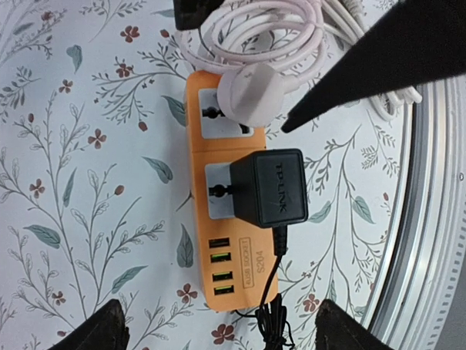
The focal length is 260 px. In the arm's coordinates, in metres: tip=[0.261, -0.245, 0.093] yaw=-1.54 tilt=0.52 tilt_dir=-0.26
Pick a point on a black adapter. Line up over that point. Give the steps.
Black adapter: at (267, 177)
Where the gripper would land: (204, 273)
Offset right in the image ≈ 0.023 m
Offset up in the image ≈ 0.055 m
Image right, in the arm's axes = (cos(yaw), sin(yaw)) = (cos(-1.54), sin(-1.54)) = (0.031, -1.000)
Image up, in the arm's axes = (-sin(yaw), cos(yaw)) = (1.000, 0.031)
Move = offset right × image right + offset up × image up = 0.023 × (0.031, -1.000) + 0.055 × (1.000, 0.031) = (0.056, -0.021) m
Goal = tip + move = (0.261, -0.245) + (0.056, -0.021) = (0.317, -0.266) m
Length of the move = √(0.056² + (-0.021)²) = 0.060 m
Lined up before the move (within 0.02 m)? 0.060 ≥ 0.02, so no
